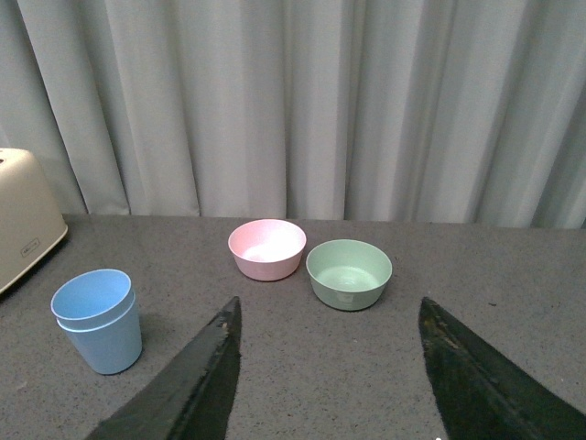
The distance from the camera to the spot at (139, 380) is 40.3 cm.
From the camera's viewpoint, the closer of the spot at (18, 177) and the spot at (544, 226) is the spot at (18, 177).
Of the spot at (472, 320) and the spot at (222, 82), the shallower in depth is the spot at (472, 320).
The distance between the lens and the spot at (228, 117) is 61.0 cm.
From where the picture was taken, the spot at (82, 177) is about 68.2 cm away.
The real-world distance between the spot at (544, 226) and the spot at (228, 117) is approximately 64.9 cm.
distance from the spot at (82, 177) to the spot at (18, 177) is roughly 14.8 cm
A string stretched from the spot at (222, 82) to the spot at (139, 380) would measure 44.2 cm.
